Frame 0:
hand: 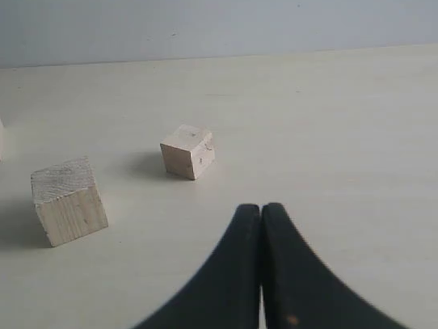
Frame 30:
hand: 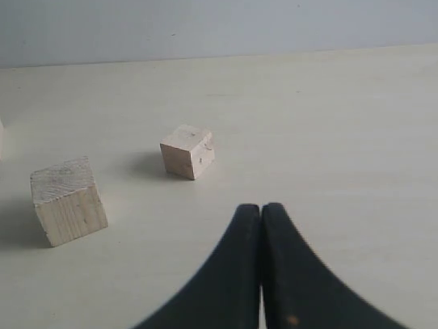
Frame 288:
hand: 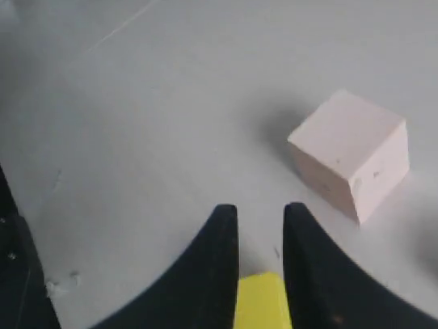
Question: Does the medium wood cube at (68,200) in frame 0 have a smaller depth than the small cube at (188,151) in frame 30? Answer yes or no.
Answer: Yes

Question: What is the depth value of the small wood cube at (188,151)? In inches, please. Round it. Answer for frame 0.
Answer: 16 inches

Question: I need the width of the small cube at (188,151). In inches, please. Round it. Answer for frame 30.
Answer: 2 inches

